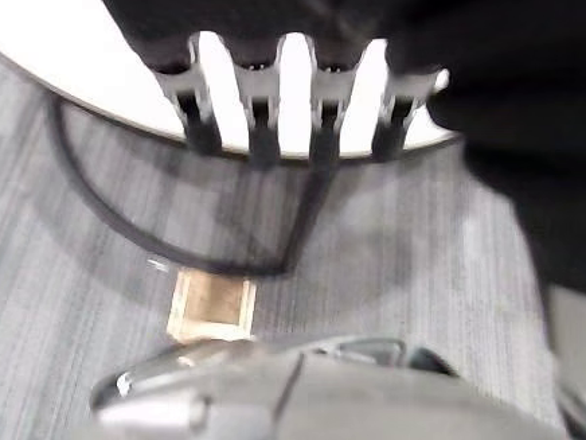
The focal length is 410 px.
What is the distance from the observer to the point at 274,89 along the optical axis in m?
0.128

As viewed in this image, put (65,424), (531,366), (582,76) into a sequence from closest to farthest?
1. (582,76)
2. (65,424)
3. (531,366)

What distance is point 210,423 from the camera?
0.215m

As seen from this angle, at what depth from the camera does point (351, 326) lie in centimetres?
62.0

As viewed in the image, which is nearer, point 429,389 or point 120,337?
point 429,389

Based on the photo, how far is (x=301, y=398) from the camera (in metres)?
0.200

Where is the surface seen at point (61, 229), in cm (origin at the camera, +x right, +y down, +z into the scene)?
(-33.7, 1.5, 60.8)

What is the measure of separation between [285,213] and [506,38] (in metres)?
0.631

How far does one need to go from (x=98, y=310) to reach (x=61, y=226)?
0.141 m

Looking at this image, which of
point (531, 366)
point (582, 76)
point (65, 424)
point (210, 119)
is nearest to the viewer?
point (582, 76)

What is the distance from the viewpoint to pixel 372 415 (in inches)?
7.16

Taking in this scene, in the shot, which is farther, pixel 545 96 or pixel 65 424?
pixel 65 424

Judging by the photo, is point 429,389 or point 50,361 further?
point 50,361

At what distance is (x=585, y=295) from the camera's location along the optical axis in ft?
0.337

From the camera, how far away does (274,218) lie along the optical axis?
69.7cm

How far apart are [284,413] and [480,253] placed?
0.603 metres

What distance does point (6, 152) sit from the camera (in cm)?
66.0

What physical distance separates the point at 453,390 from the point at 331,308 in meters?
0.439

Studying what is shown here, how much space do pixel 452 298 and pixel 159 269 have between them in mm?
466

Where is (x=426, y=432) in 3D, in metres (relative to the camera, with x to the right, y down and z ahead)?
(0.059, 0.094, 0.169)

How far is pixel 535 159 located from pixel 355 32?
1.88 inches

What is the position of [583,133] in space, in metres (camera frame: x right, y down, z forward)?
(0.054, -0.016, 0.075)

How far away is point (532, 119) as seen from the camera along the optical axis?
0.081 meters
